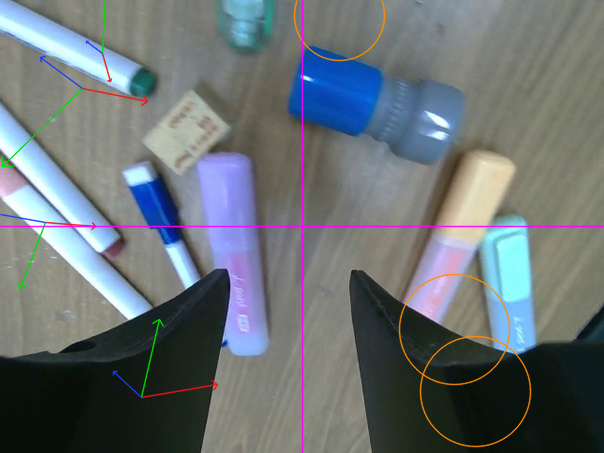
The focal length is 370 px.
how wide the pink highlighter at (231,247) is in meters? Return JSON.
{"answer_m": 0.023}
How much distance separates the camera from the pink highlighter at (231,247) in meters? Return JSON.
{"answer_m": 0.175}
